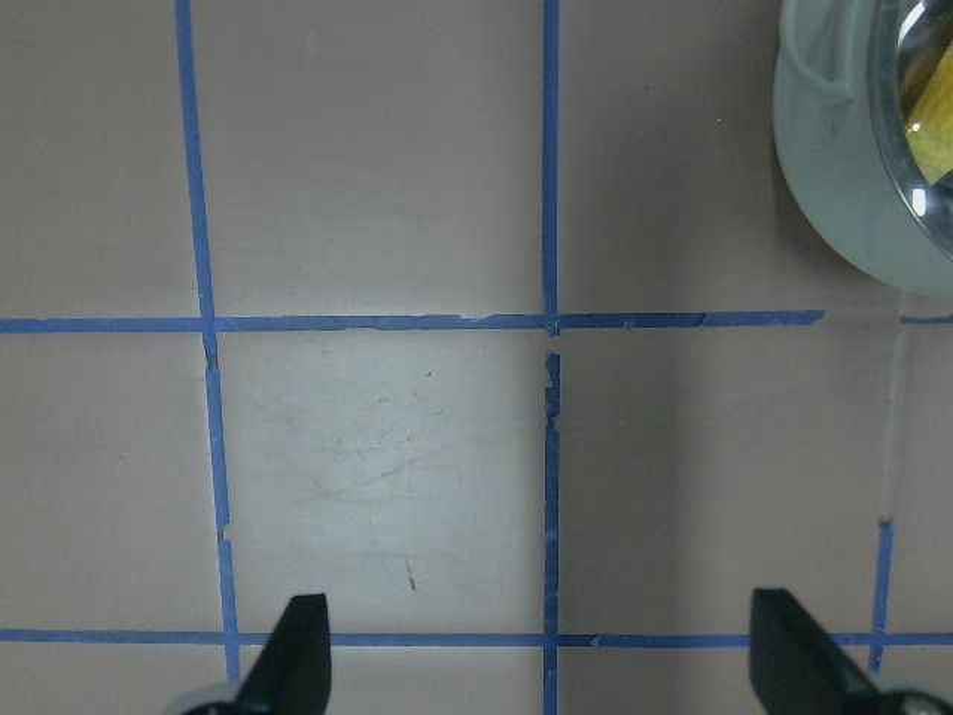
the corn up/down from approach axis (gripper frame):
Up by 16.4 centimeters
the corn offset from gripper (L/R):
Right by 23.1 centimeters
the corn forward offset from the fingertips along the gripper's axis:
23.5 centimeters
